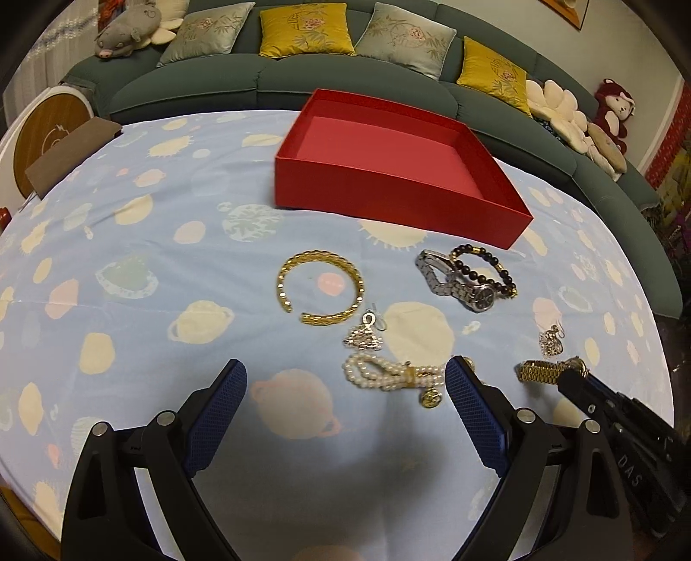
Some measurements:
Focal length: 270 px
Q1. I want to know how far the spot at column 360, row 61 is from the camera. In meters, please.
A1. Approx. 0.779 m.

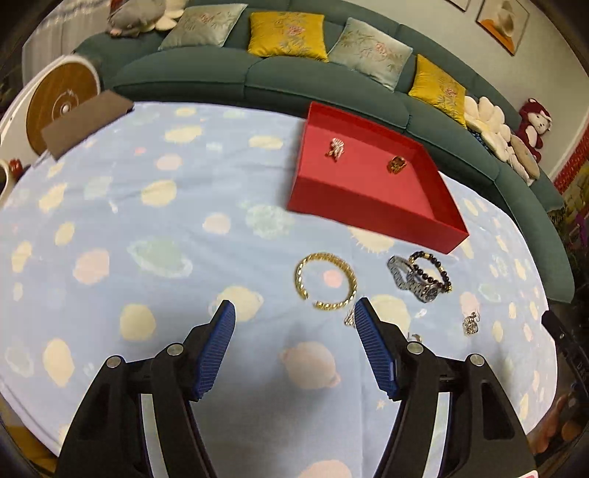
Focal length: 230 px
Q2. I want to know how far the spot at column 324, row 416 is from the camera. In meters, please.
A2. Approx. 0.142 m.

